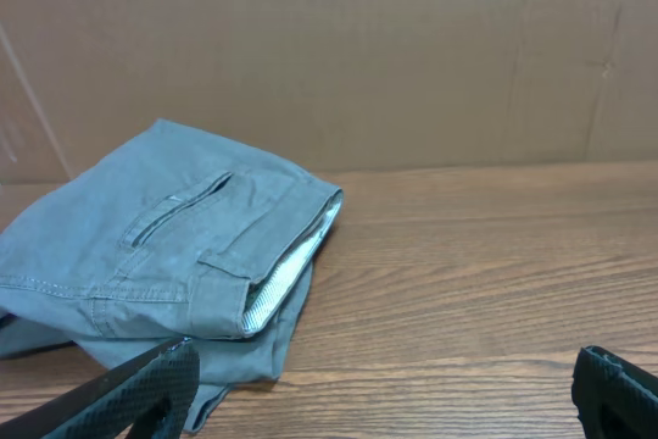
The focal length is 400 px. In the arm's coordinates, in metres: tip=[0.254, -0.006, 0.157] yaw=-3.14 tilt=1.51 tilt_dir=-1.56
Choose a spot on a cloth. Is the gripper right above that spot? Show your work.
Cloth: at (161, 250)
Going straight down, the gripper lands: below the image
Offset right in the image ~ -0.176 m
Offset up in the image ~ 0.185 m
Image right, in the arm's axes = (cos(yaw), sin(yaw)) = (cos(-3.14), sin(-3.14)) = (-1.000, -0.002)
Image up, in the arm's axes = (-sin(yaw), cos(yaw)) = (0.002, -1.000)
Move = offset right * image right + offset up * image up = -0.176 * (-1.000, -0.002) + 0.185 * (0.002, -1.000) = (0.176, -0.185) m
Goal = tip + move = (0.254, -0.006) + (0.176, -0.185) = (0.430, -0.191) m
Distance to move = sqrt(0.176**2 + (-0.185)**2) = 0.255 m
Lined up (within 0.02 m)? 0.255 >= 0.02, so no
